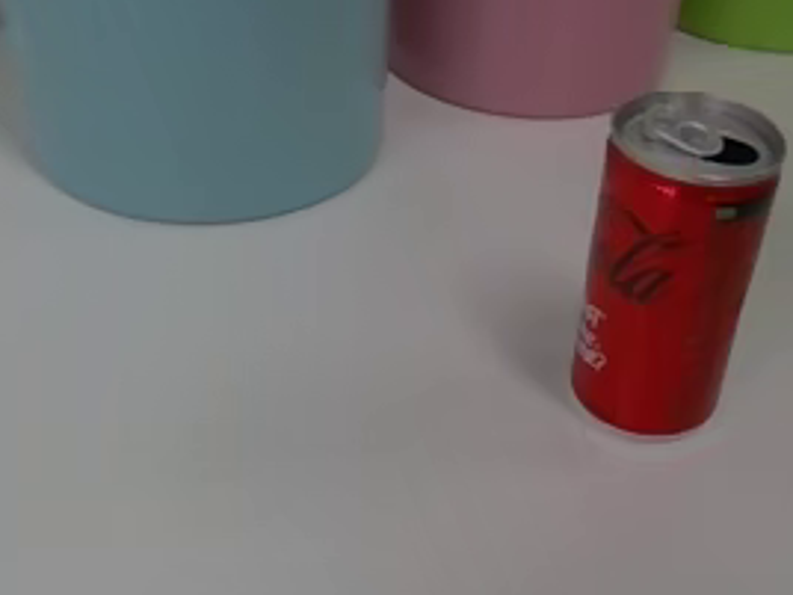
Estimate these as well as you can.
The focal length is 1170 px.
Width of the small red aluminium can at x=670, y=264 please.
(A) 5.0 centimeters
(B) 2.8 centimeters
A
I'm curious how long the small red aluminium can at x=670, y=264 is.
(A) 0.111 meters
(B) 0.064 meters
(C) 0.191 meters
A
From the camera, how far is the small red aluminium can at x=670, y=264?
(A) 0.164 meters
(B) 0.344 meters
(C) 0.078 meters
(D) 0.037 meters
B
